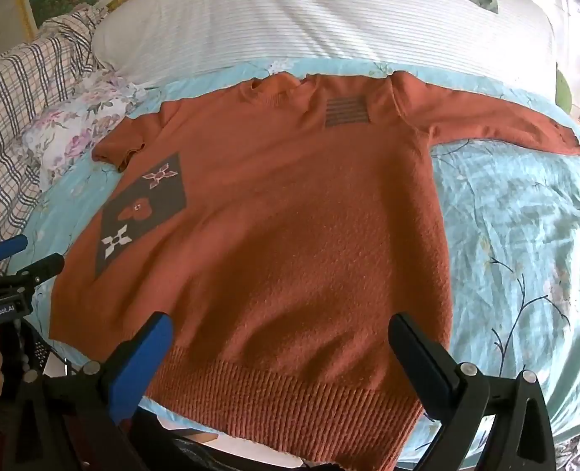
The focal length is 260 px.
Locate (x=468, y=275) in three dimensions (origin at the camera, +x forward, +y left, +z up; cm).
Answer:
(16.2, -14.0, -3.0)

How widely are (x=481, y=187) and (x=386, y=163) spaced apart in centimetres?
11.4

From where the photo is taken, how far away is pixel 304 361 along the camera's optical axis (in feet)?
0.484

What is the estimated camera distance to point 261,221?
254 mm

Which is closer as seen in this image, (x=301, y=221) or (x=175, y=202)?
(x=301, y=221)

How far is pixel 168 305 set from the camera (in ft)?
0.704

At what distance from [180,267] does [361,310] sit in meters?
0.173

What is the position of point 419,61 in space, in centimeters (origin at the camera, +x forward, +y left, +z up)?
(44.6, -31.0, 41.2)

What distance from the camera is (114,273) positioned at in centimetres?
24.1

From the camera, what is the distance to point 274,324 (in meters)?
0.171

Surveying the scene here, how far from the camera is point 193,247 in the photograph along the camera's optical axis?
9.65 inches

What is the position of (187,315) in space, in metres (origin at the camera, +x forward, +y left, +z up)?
(0.204, 0.090, -0.070)

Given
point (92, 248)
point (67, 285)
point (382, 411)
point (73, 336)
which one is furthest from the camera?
point (92, 248)

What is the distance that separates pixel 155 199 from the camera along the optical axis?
1.044 ft

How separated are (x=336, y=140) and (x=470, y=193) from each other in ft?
0.603

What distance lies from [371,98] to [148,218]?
1.238 feet

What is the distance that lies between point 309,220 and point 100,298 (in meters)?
0.244

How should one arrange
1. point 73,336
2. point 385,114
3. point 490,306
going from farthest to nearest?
point 385,114, point 73,336, point 490,306

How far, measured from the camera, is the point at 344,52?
0.484 metres

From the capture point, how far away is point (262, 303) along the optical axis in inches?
7.29

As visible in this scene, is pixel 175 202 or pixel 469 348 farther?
pixel 175 202

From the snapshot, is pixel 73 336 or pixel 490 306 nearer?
pixel 490 306

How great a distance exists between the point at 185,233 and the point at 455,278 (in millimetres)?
259
